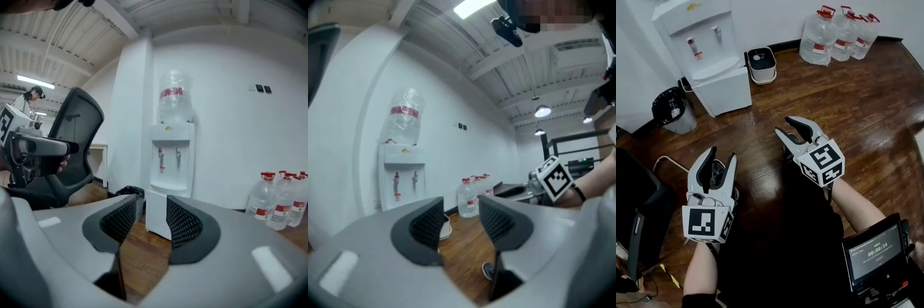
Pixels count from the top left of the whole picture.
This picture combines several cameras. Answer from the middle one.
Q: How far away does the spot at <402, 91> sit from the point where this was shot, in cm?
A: It's 48.0 cm away.
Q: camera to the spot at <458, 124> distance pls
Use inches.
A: Its depth is about 56.3 in.
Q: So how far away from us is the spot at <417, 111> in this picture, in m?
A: It's 0.556 m away.
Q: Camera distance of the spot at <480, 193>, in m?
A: Its depth is about 1.232 m.
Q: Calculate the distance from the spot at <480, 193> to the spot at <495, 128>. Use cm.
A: Estimated: 205.8 cm.
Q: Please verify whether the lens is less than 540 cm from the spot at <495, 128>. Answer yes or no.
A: Yes.
